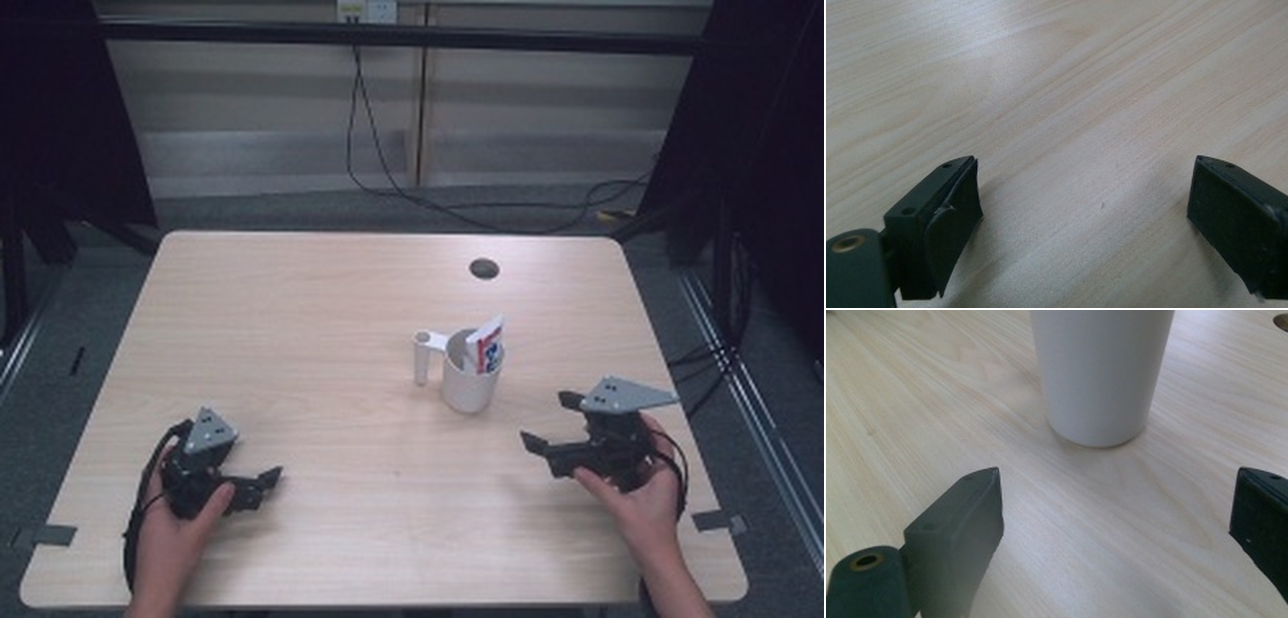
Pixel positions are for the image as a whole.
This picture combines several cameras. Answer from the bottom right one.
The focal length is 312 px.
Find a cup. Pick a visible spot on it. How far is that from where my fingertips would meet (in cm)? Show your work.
Where the fingertips would meet: at (1113, 483), depth ≈ 11.2 cm
Cup: at (1101, 362), depth ≈ 14.8 cm
Forward = object depth − fingertip depth = 14.8 − 11.2 = 3.6 cm
Right of the fingertips ≈ -0.3 cm
Down from the fingertips ≈ -5.6 cm
Total distance = √(forward² + right² + down²) = √(3.6² + (-0.3)² + (-5.6)²) = 6.7 cm
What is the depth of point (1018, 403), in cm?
22.8
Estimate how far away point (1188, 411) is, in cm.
22.6
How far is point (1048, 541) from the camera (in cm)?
15.9
